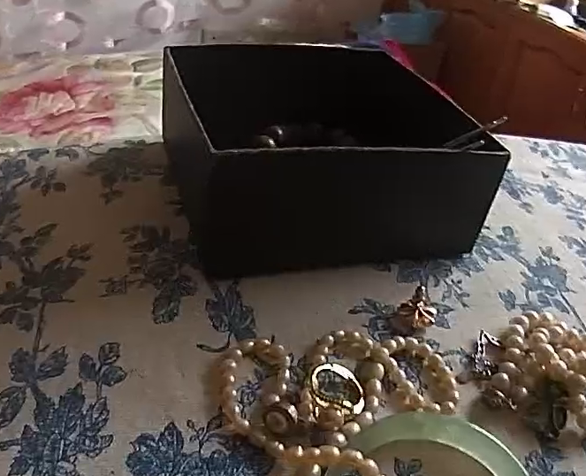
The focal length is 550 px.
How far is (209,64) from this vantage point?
0.28 meters

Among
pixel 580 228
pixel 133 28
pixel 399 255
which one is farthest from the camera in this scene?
pixel 133 28

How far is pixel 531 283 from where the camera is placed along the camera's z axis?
0.792 feet

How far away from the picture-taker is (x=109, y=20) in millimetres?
1834

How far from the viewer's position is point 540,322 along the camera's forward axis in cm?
21.0

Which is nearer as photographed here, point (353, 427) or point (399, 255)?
point (353, 427)

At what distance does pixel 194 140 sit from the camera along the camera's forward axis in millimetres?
202

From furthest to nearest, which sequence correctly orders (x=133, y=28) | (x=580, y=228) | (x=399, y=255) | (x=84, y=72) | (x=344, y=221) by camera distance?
(x=133, y=28) → (x=84, y=72) → (x=580, y=228) → (x=399, y=255) → (x=344, y=221)

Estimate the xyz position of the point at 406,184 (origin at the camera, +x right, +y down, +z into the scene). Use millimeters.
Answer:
(44, -22, 209)

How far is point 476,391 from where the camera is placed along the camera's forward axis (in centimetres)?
18.3

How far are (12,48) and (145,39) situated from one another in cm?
49.8

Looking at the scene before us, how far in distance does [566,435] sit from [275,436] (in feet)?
0.35

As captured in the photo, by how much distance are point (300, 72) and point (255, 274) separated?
13.7 cm

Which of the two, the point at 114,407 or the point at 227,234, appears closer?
the point at 114,407

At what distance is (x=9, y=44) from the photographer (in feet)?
5.63

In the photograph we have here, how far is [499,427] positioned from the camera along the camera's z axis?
17.0cm

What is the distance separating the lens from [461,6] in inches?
69.27

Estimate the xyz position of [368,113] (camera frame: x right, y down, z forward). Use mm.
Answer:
(44, -75, 316)

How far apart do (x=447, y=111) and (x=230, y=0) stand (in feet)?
6.34

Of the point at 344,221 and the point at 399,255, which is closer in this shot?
the point at 344,221

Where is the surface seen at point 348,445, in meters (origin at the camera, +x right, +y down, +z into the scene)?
(0.017, 0.062, 0.154)

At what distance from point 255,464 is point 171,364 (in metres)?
0.05

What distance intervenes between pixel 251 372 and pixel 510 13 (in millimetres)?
1753
